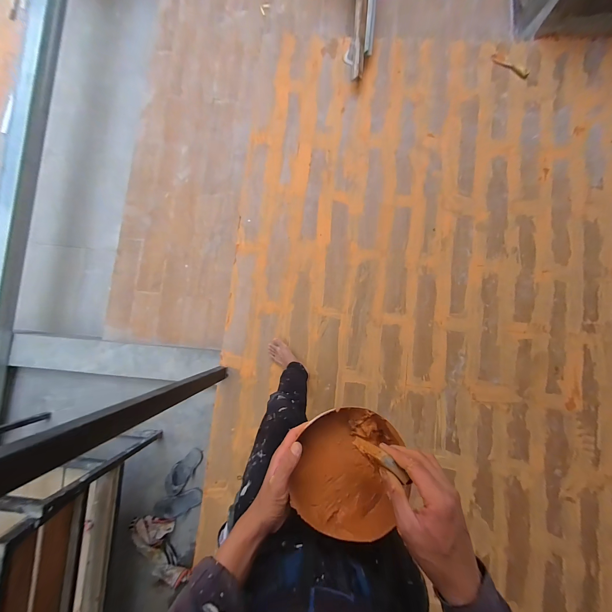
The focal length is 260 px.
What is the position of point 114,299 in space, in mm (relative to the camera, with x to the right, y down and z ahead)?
(-1116, -37, 1527)

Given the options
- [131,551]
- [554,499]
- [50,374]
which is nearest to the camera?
[554,499]

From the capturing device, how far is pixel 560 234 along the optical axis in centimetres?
126.1

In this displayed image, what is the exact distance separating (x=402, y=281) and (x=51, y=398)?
200.5cm

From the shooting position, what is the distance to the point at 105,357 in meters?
1.413

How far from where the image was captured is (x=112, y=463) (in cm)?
107.7

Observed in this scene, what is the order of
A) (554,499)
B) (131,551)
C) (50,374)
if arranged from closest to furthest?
(554,499), (131,551), (50,374)

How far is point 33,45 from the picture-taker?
148.0 cm

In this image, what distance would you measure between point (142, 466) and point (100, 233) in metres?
1.555

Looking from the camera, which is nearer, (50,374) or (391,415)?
(391,415)

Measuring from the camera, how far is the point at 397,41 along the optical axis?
141.8 centimetres

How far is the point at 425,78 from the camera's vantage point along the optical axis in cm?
138.7

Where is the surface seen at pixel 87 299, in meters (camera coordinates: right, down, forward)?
(-1.470, -0.042, 1.766)

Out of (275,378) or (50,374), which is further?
(50,374)

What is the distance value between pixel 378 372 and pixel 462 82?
61.16 inches

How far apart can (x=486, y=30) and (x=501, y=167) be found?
940mm

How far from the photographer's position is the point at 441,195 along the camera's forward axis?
1324 millimetres

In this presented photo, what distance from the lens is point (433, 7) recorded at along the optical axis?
1.561 meters

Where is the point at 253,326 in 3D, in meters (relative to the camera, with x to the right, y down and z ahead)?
(-0.262, 0.100, 1.303)

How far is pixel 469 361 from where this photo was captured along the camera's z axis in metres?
1.228

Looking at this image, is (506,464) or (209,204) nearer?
(506,464)

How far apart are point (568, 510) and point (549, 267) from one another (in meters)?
1.097

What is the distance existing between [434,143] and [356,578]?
1677 millimetres
